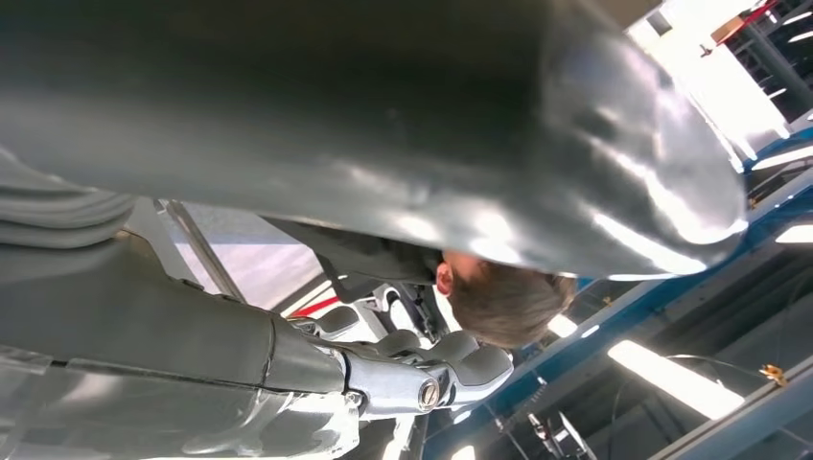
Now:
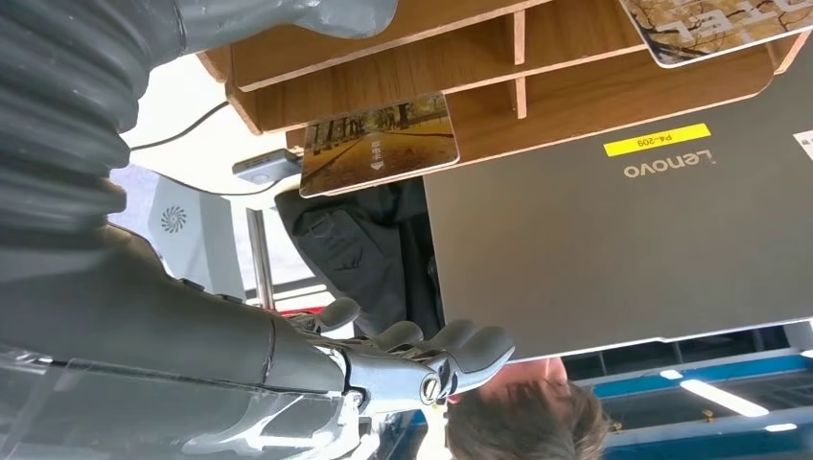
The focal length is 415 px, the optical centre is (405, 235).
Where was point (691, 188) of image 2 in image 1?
out of view
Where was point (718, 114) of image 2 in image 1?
out of view
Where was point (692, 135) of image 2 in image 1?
out of view
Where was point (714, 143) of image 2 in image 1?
out of view
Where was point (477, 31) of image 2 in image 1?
out of view
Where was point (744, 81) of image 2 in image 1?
out of view
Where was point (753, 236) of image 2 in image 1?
out of view
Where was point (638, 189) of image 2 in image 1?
out of view
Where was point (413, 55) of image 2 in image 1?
out of view
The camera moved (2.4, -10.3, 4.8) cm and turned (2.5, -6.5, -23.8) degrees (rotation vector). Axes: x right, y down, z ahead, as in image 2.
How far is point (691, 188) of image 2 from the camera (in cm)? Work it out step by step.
Same point in image 1: out of view, so can't triangulate
Estimated depth ≈ 28.9 cm
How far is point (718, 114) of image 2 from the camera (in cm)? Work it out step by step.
Same point in image 1: out of view, so can't triangulate
Estimated depth ≈ 31.0 cm
